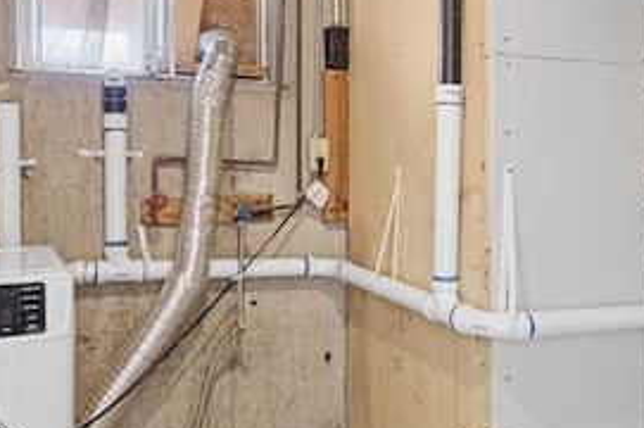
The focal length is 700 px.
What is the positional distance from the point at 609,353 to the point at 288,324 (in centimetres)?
115

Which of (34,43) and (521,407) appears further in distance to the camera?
(34,43)

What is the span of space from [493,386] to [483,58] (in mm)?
825

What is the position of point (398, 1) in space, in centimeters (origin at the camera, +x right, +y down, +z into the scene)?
(24, -66, 216)

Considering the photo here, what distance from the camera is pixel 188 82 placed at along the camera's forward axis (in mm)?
2420

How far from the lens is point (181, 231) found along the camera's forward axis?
2288mm

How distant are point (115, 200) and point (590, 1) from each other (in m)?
1.53

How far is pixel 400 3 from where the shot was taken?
2145 mm

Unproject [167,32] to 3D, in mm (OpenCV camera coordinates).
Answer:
(-502, -606, 2398)

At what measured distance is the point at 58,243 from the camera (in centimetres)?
233

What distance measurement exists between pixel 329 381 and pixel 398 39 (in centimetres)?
127

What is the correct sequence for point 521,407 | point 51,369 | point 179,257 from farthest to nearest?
1. point 179,257
2. point 521,407
3. point 51,369

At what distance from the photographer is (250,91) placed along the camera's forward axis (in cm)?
250

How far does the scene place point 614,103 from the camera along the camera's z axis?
6.05ft

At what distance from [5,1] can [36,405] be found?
1.41 metres

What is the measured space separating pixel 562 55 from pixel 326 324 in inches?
52.2

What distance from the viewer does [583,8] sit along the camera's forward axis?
1809 mm

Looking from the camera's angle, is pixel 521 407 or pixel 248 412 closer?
pixel 521 407

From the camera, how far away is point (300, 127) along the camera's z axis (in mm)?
2579

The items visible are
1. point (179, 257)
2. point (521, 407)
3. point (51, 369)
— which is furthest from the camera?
point (179, 257)

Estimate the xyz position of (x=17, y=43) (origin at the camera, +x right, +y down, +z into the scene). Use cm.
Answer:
(-92, -52, 226)

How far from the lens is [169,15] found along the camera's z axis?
240 centimetres
